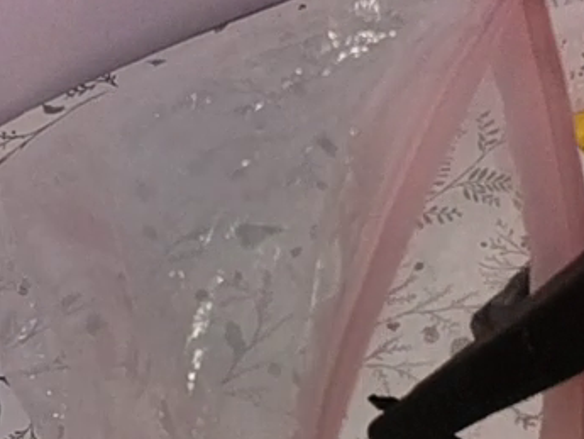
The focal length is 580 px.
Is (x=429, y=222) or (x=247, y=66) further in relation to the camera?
(x=247, y=66)

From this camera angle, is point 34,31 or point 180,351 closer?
point 180,351

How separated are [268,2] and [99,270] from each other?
30.8 cm

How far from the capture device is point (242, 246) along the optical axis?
14.45 inches

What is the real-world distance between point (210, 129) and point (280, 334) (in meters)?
0.15

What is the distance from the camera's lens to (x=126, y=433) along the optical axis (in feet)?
1.00

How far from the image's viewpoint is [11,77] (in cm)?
46.2

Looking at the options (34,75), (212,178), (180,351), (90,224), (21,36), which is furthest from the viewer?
(34,75)

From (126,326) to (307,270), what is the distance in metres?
0.12

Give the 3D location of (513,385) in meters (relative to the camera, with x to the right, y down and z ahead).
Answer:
(0.034, 0.025, 0.081)

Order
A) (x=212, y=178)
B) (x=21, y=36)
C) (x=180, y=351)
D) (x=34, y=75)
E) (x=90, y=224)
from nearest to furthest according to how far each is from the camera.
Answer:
1. (x=180, y=351)
2. (x=90, y=224)
3. (x=212, y=178)
4. (x=21, y=36)
5. (x=34, y=75)

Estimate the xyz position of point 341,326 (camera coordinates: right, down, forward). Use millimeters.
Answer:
(12, 25, 134)

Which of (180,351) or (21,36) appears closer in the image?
(180,351)

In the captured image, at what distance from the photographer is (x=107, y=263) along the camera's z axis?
0.34 metres

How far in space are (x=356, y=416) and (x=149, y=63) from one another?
34.3cm

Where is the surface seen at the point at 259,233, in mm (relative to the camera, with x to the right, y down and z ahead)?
(-21, 9, 374)

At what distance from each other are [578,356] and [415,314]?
29.6 cm

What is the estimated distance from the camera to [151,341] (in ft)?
1.08

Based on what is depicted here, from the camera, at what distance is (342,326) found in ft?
0.44

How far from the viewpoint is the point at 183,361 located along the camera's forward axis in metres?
0.33

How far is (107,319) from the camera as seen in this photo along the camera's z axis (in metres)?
0.33

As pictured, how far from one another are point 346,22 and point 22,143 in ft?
0.98

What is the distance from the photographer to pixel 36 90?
1.594ft
